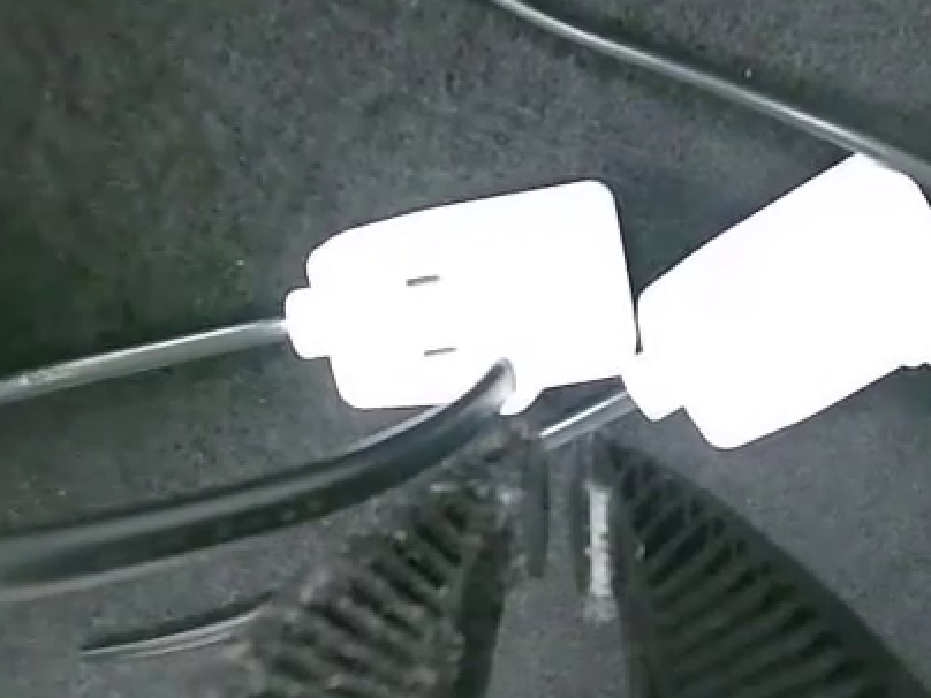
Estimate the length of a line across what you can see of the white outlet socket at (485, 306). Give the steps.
Physical size ~ 5.6 cm
Opposite edges: (291, 342), (627, 281)
Apparent size = sqrt((627 - 291)**2 + (342 - 281)**2) = 341 px
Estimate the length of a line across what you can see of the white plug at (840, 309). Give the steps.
Physical size ~ 3.6 cm
Opposite edges: (821, 174), (852, 395)
Apparent size = sqrt((852 - 821)**2 + (395 - 174)**2) = 223 px
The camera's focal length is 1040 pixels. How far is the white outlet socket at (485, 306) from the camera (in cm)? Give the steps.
Depth = focal length * physical size / apparent size = 1040 * 5.6 / 341 = 17.1 cm
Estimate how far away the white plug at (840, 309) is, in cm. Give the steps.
Depth = focal length * physical size / apparent size = 1040 * 3.6 / 223 = 16.8 cm
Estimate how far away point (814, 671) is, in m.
0.09
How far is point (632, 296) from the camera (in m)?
0.18
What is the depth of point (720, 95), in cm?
16.7
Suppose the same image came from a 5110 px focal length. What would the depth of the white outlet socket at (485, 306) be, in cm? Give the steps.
Depth = focal length * physical size / apparent size = 5110 * 5.6 / 341 = 83.9 cm
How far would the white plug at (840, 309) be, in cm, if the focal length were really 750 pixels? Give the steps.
Depth = focal length * physical size / apparent size = 750 * 3.6 / 223 = 12.1 cm
